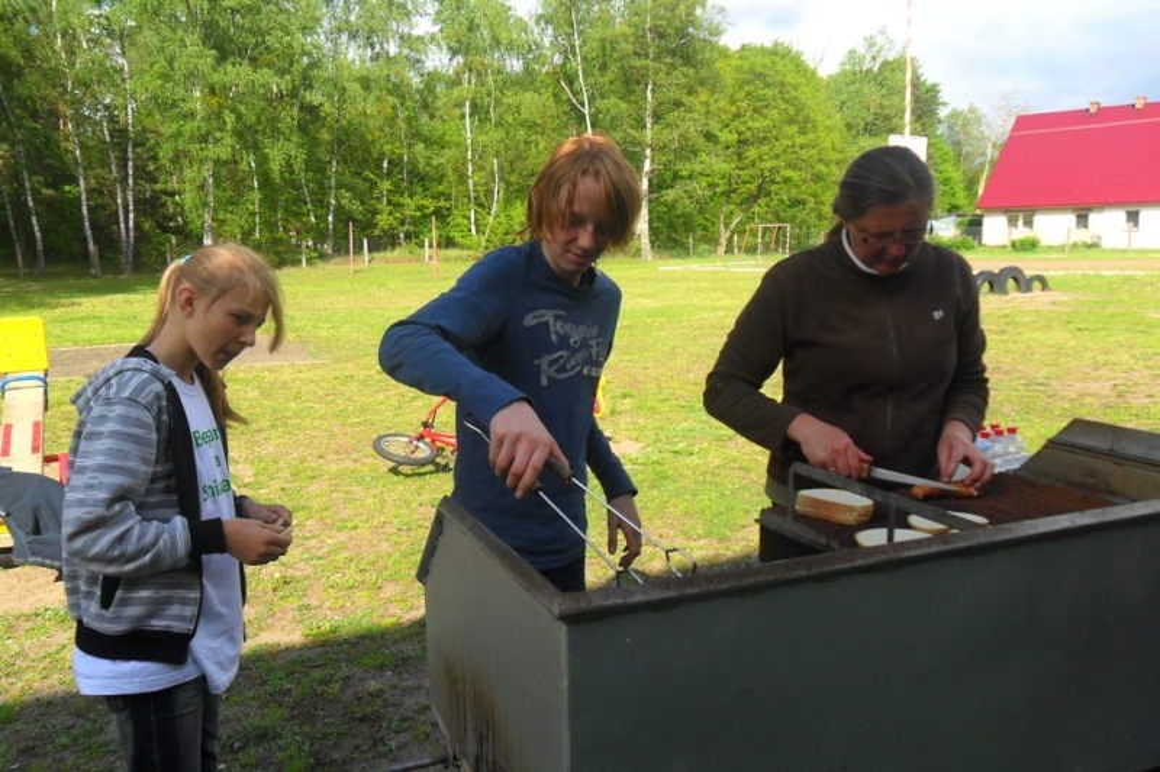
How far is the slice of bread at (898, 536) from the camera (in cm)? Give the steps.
Edge pixels: (856, 543), (932, 535)
Actual size ~ 14.3 cm
Apparent size = sqrt((932 - 856)**2 + (543 - 535)**2) = 76 px
Focal length ~ 870 px
Distance from the camera = focal length * actual size / apparent size = 870 * 14.3 / 76 = 163.7 cm
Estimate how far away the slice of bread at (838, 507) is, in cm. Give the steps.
Edge pixels: (795, 497), (873, 513)
Actual size ~ 16.5 cm
Apparent size = sqrt((873 - 795)**2 + (513 - 497)**2) = 80 px
Distance from the camera = focal length * actual size / apparent size = 870 * 16.5 / 80 = 179.4 cm
